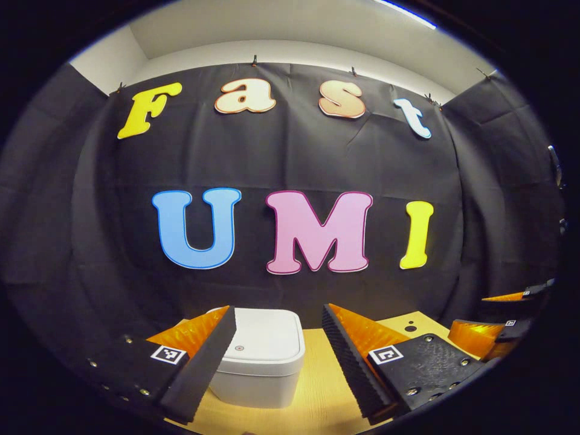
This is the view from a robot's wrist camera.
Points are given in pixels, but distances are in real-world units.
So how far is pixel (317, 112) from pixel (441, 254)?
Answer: They're about 83.4 cm apart.
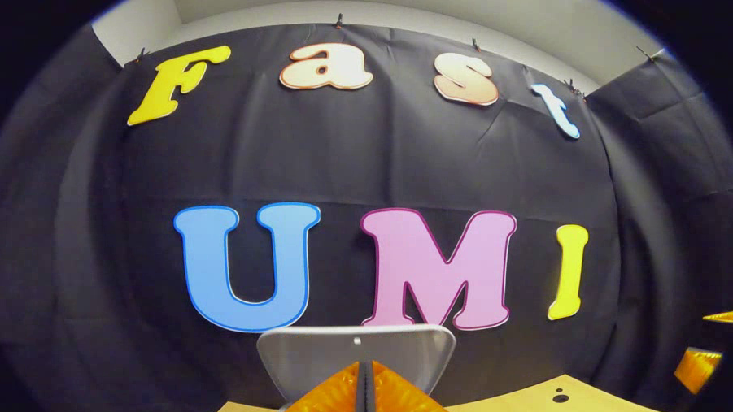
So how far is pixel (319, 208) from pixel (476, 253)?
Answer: They're about 36.0 cm apart.
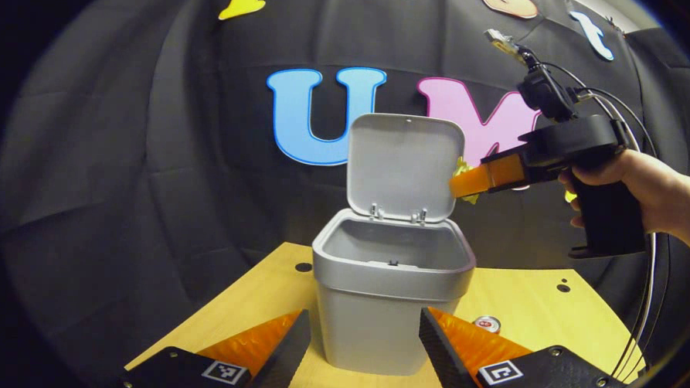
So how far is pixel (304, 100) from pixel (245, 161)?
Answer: They're about 29.9 cm apart.
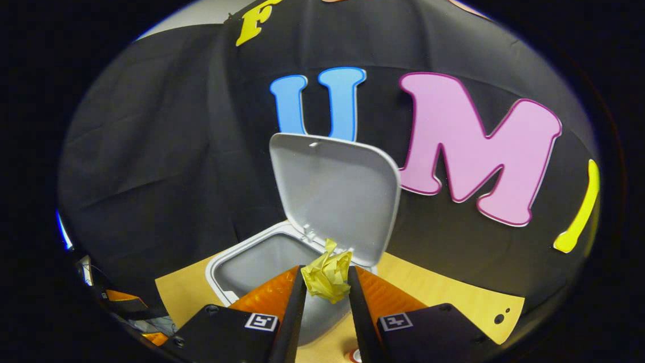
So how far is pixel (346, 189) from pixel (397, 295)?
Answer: They're about 14.2 cm apart.
